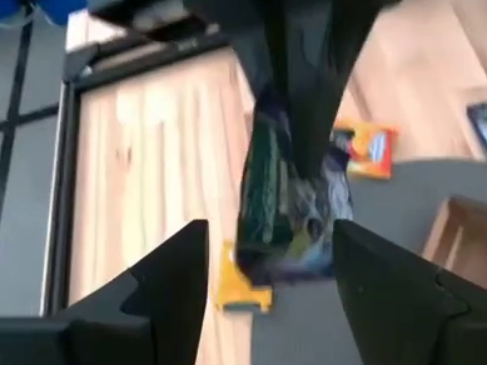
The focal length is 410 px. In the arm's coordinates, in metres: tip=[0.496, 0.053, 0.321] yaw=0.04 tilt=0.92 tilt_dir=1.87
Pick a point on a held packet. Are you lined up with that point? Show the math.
Held packet: pixel (289, 196)
Where the gripper would land if lowered straight down: (292, 265)
Gap right in the image ≈ 0.002 m
Gap up in the image ≈ 0.022 m
Image right, in the arm's axes = (cos(yaw), sin(yaw)) = (cos(0.04), sin(0.04)) = (0.999, 0.040)
Image up, in the arm's axes = (-sin(yaw), cos(yaw)) = (-0.040, 0.999)
Move = gap right · image right + gap up · image up = 0.002 · (0.999, 0.040) + 0.022 · (-0.040, 0.999) = (0.001, 0.022) m
Goal = tip + move = (0.496, 0.053) + (0.001, 0.022) = (0.497, 0.075) m
Distance to move = √(0.001² + 0.022²) = 0.022 m
Lined up (within 0.02 m)? 0.022 ≥ 0.02, so no
